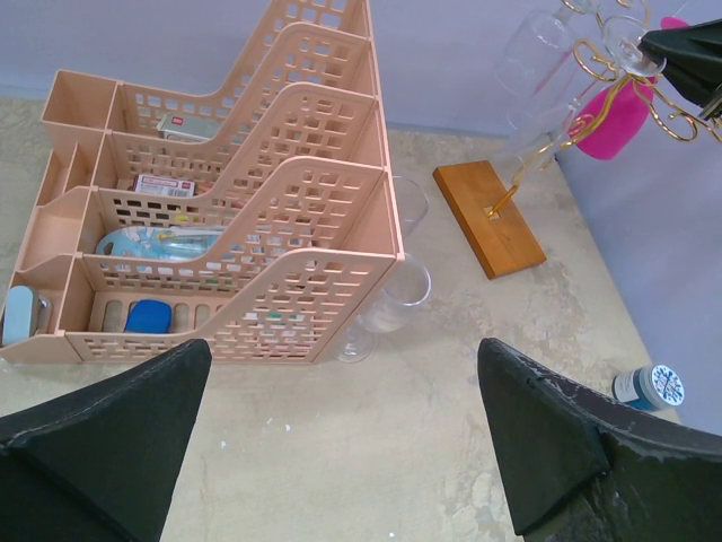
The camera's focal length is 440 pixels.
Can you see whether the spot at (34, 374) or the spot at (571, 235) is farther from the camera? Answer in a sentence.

Between the spot at (34, 374) and the spot at (571, 235), the more distant from the lens is the spot at (571, 235).

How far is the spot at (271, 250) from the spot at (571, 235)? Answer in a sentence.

Measured in 3D, the distance from the spot at (271, 250) to the spot at (571, 235) is 60.9 centimeters.

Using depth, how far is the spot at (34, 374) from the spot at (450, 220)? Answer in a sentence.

A straight line from the spot at (34, 374) to the spot at (450, 220) would be 59.0 centimeters long.

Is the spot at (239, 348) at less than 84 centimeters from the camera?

Yes.

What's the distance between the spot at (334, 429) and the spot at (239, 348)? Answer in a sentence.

distance from the spot at (334, 429) to the spot at (239, 348) is roughly 15.2 centimeters

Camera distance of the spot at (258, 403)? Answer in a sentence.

In camera coordinates, the spot at (258, 403) has a depth of 50.1 centimeters.

